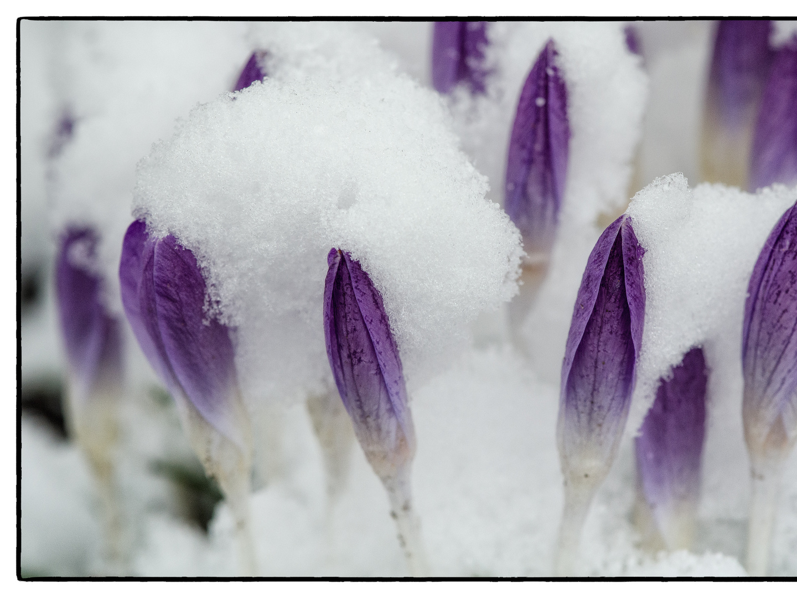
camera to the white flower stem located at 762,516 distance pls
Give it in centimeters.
approx. 15 cm

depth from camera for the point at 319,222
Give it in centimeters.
approx. 13 cm

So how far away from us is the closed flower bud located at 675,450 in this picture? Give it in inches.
approx. 6 in

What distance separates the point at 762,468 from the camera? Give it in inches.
approx. 6 in

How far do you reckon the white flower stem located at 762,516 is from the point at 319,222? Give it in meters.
approx. 0.07 m

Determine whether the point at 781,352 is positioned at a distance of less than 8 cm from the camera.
no

